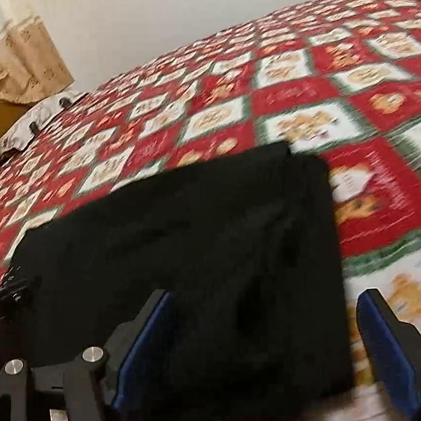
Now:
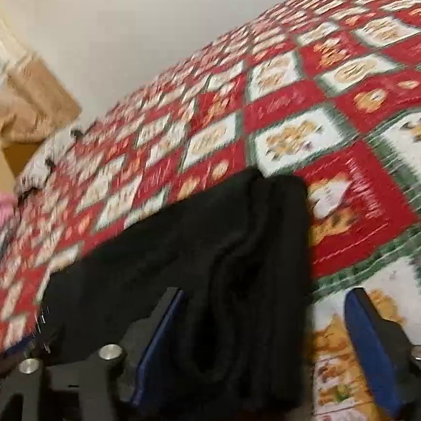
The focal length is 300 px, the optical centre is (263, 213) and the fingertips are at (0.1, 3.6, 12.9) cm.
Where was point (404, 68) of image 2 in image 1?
[419, 80]
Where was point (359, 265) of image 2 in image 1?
[385, 250]
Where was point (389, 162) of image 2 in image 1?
[412, 159]
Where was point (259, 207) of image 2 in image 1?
[293, 180]
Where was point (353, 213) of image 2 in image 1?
[376, 201]
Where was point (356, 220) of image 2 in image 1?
[379, 208]
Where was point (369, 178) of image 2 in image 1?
[393, 172]
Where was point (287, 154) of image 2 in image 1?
[301, 139]
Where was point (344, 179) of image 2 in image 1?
[365, 170]
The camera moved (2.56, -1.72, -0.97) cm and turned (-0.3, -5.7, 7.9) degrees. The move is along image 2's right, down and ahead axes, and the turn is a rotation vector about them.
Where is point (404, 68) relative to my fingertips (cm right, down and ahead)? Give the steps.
Match in image 1: (419, 80)
Lens distortion: too large to triangulate
Depth by eye ≈ 25.3 cm
Right of the camera ≈ 14.2 cm
Down from the camera ≈ -14.6 cm
From the fingertips = (right, down, depth) − fingertips = (14.2, -14.6, 25.3) − (0.1, 3.6, 12.9) = (14.1, -18.2, 12.4) cm
Between the fingers? no
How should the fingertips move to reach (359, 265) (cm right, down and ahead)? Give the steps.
Match in image 1: (385, 250)
Lens distortion: small
Corrected for the turn = (385, 250) rotated by (0.3, 5.7, -7.9) degrees = (425, 230)
Shift in x = 425 − 359 = 66 px
Pixels from centre = 425 − 263 = 162 px
Depth = (focal length × move right − pixels from centre × move ahead) / shift = (300 × 2.56 − 162 × (-0.97)) / 66 = (768 − (-157.14)) / 66 = 925.14 / 66 = 14.0 cm
Right of the camera ≈ 4.7 cm
Down from the camera ≈ 2.5 cm
From the fingertips = (right, down, depth) − fingertips = (4.7, 2.5, 14.0) − (0.1, 3.6, 12.9) = (4.6, -1.1, 1.1) cm
Between the fingers? maybe
